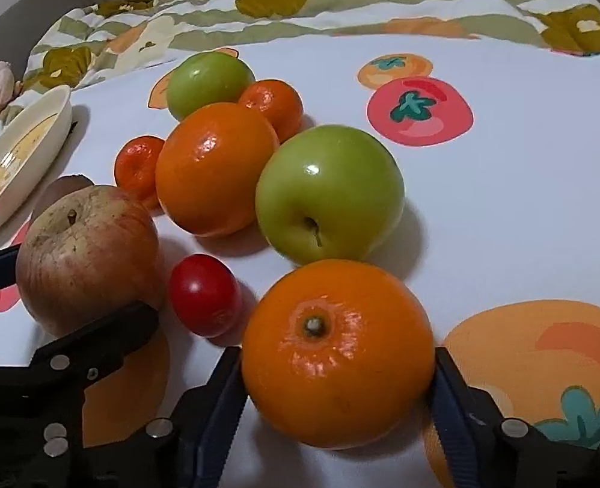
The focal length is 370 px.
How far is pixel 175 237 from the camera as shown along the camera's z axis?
0.615 ft

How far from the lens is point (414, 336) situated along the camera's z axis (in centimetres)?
9.4

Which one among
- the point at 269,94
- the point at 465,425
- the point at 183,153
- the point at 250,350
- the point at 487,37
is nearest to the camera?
the point at 465,425

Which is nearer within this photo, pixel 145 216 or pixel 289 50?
pixel 145 216

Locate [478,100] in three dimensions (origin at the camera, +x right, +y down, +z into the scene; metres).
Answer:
(0.100, -0.084, 0.182)

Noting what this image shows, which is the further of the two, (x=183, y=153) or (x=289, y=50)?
(x=289, y=50)

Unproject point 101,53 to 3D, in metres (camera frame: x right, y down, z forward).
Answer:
(-0.643, -0.608, 0.942)

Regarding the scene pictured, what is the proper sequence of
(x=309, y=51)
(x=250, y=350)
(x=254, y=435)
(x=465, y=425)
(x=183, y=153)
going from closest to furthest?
(x=465, y=425)
(x=250, y=350)
(x=254, y=435)
(x=183, y=153)
(x=309, y=51)

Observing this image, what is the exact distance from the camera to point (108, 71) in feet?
2.846

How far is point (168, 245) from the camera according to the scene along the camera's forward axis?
0.612 ft

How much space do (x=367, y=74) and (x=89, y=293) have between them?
7.89 inches

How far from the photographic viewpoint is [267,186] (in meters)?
0.128

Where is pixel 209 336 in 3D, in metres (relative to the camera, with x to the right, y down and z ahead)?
(-0.036, 0.036, 0.140)

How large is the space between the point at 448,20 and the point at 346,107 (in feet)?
1.659

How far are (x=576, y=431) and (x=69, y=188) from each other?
277mm

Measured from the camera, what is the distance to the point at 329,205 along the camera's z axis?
11.6 cm

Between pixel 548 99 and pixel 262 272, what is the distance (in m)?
0.189

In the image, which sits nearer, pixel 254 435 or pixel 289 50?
pixel 254 435

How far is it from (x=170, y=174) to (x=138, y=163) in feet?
0.165

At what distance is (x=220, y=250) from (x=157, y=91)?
0.671ft

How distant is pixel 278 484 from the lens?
111 mm

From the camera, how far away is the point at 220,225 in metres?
0.153

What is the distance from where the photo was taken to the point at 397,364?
0.291ft
